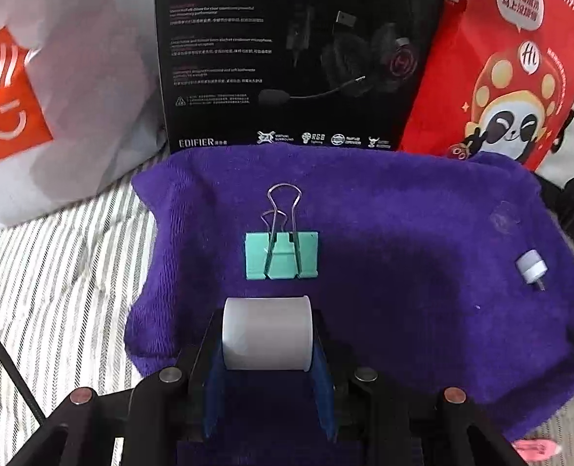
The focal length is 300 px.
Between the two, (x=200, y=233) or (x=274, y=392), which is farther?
(x=200, y=233)

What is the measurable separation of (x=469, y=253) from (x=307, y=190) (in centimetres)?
13.8

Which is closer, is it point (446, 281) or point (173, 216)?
point (173, 216)

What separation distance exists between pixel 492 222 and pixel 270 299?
239 mm

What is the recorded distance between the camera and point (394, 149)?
0.881ft

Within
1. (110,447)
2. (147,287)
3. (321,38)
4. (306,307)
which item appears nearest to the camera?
(110,447)

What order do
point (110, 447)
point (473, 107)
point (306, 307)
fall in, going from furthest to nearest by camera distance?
1. point (473, 107)
2. point (306, 307)
3. point (110, 447)

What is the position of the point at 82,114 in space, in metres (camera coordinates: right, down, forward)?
(-0.122, -0.074, 0.140)

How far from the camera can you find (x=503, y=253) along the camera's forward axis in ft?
0.69

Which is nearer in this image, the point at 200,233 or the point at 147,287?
the point at 147,287

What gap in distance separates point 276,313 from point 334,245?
0.10 m

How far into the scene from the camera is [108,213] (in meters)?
0.20

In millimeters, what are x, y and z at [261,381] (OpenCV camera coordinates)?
(-11, 72, 133)

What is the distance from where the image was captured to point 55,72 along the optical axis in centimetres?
10.1

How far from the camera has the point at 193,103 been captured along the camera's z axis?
201 mm

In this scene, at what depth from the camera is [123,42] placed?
0.461 ft

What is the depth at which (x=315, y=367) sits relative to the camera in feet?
0.31

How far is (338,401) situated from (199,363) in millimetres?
42

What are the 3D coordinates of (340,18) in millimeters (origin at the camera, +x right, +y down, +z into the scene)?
(40, -149, 167)

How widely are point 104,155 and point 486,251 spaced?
12.13 inches

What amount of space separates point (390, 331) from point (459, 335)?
5.1cm

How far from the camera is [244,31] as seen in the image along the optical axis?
167mm

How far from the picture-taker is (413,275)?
186 millimetres
